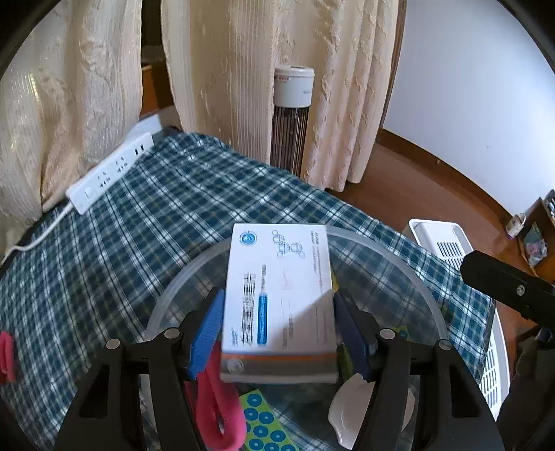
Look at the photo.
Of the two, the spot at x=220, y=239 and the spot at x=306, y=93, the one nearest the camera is the spot at x=220, y=239.
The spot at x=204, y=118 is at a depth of 0.42 m.
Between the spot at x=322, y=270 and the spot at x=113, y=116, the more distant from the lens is the spot at x=113, y=116.
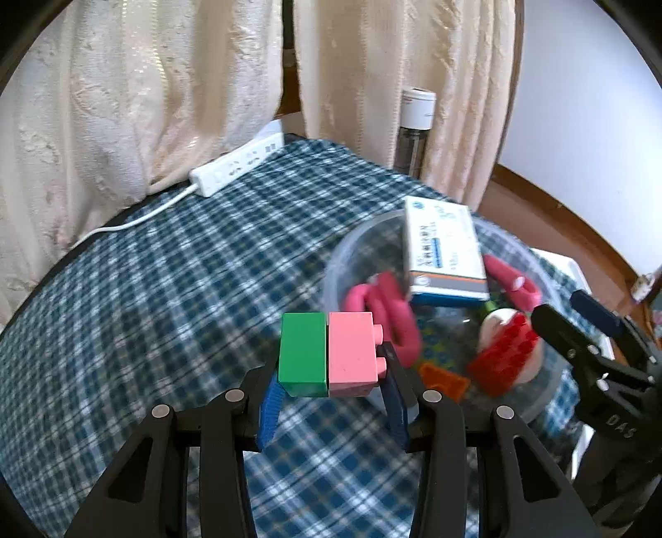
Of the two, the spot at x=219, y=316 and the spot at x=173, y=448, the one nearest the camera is the spot at x=173, y=448.
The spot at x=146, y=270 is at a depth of 0.25 m.
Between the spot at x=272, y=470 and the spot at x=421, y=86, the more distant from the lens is the spot at x=421, y=86.
